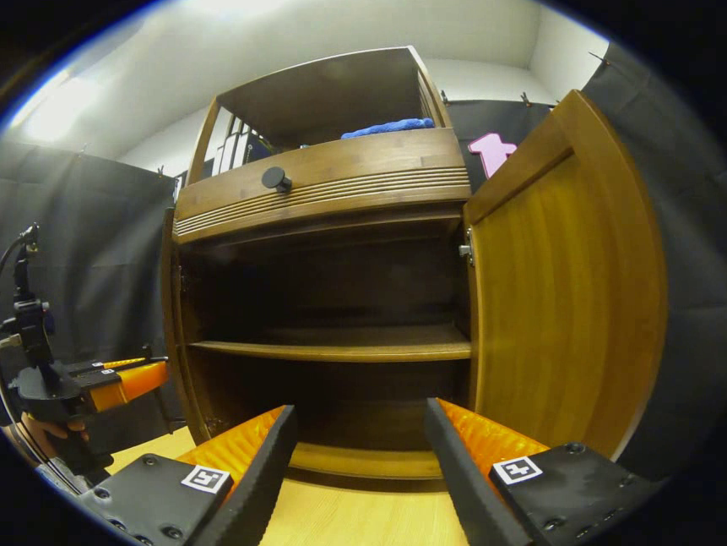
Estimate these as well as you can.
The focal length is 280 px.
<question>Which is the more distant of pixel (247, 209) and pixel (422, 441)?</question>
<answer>Pixel (422, 441), it's more distant.</answer>
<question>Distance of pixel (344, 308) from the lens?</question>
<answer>Depth: 76.3 cm.</answer>
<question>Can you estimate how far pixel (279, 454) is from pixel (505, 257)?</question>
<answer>~24.8 cm</answer>
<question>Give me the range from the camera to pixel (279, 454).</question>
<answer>It's roughly 9.3 cm from the lens.</answer>
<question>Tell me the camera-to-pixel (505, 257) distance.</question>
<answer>It's 23.2 cm away.</answer>
